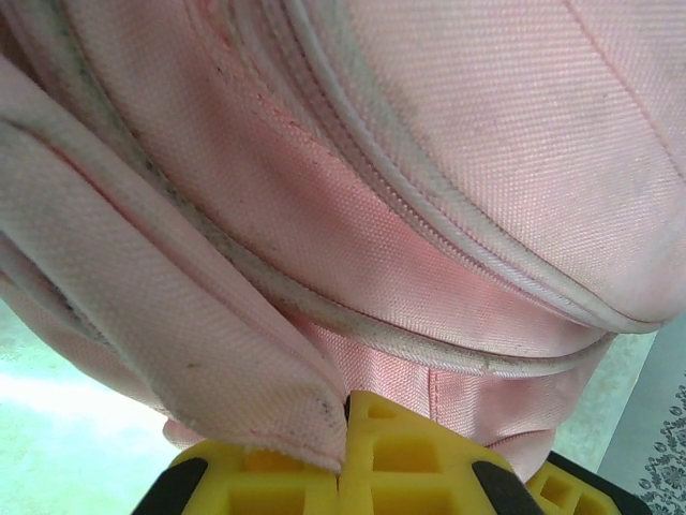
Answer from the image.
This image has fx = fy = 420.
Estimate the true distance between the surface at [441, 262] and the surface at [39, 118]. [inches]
3.3 inches
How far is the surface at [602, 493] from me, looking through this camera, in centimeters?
14.9 centimeters
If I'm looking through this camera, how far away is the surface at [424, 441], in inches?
2.8 inches
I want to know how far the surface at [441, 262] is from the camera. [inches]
3.9 inches
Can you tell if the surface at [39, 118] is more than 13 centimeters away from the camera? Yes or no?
no
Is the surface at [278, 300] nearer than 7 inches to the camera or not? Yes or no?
yes
